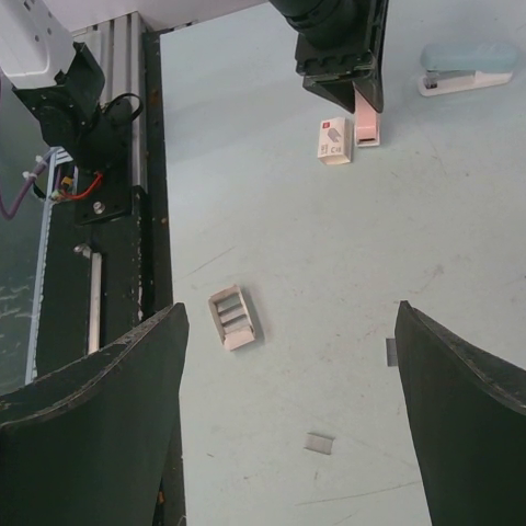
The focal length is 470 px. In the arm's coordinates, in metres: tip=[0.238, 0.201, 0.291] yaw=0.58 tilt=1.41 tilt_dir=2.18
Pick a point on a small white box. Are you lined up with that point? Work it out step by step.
Small white box: pixel (334, 145)
Where the gripper would land if it went straight down: (354, 449)
Gap right in the image ≈ -0.001 m
Gap up in the image ≈ 0.315 m
Image right, in the arm's axes = (cos(yaw), sin(yaw)) = (cos(0.58), sin(0.58)) = (0.836, 0.548)
Image up, in the arm's axes = (-sin(yaw), cos(yaw)) = (-0.548, 0.836)
Move = gap right * image right + gap up * image up = -0.001 * (0.836, 0.548) + 0.315 * (-0.548, 0.836) = (-0.173, 0.263) m
Target = tip + move = (0.238, 0.201) + (-0.173, 0.263) = (0.065, 0.464) m
Distance to move = sqrt((-0.173)^2 + 0.263^2) = 0.315 m
Lined up (within 0.02 m)? 0.315 >= 0.02, so no
